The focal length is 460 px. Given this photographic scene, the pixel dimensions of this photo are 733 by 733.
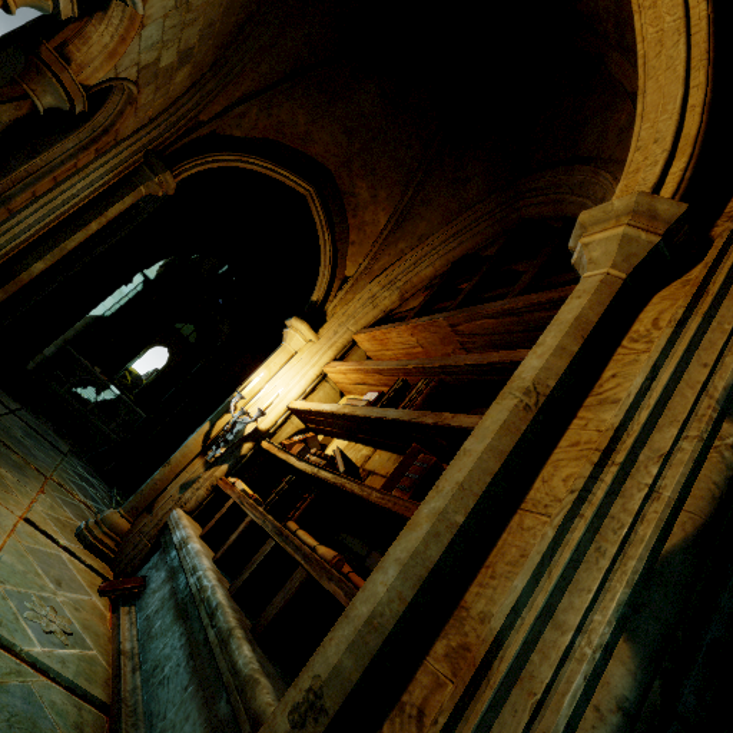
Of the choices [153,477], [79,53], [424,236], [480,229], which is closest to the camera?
[79,53]

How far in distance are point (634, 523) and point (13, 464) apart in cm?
585

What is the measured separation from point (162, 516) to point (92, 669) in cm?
192

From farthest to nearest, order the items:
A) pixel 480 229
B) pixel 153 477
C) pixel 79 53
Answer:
1. pixel 480 229
2. pixel 153 477
3. pixel 79 53

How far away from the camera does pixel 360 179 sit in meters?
5.88

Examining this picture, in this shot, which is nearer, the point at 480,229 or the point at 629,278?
the point at 629,278

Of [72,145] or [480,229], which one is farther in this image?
[480,229]

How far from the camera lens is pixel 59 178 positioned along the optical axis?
159 inches

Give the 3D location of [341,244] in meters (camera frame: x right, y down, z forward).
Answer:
(-0.34, -1.58, 5.87)

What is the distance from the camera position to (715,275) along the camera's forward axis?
184cm

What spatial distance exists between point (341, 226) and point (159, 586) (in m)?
4.45

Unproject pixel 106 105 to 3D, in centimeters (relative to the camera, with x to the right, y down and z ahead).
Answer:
(-229, -230, 386)

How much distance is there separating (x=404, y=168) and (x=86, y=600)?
5505 millimetres

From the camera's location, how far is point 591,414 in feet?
5.51

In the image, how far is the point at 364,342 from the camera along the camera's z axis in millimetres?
5371

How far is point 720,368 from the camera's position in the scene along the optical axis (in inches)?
65.1

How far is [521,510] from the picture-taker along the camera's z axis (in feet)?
5.11

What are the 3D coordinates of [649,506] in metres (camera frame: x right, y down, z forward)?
(0.84, 0.42, 1.44)

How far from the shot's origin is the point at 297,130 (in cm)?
553

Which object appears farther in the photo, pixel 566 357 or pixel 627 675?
pixel 566 357

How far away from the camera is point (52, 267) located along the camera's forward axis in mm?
7540

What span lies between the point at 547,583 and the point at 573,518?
8.1 inches

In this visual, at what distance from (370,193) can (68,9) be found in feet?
12.8
